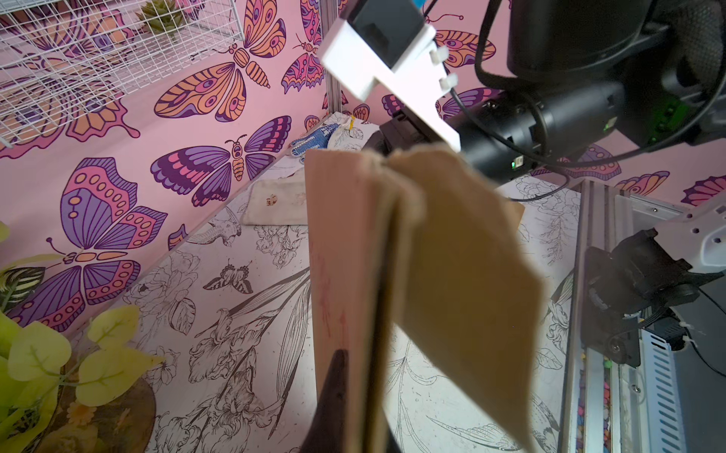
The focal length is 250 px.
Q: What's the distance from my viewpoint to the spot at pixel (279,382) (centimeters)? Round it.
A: Looks like 39 centimeters.
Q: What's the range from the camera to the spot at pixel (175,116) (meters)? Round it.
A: It's 0.48 meters away.
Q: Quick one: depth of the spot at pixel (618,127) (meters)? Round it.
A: Its depth is about 0.17 meters.
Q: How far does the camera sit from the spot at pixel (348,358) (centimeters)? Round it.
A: Approximately 8 centimeters.
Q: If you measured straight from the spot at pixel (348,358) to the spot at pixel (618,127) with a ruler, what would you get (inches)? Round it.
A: Somewhere around 9 inches.
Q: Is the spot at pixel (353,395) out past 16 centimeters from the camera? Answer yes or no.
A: No
